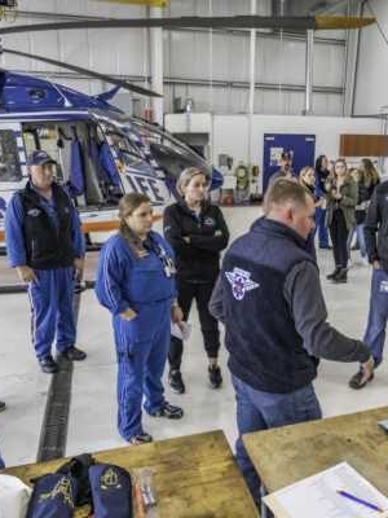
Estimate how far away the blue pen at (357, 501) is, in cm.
125.7
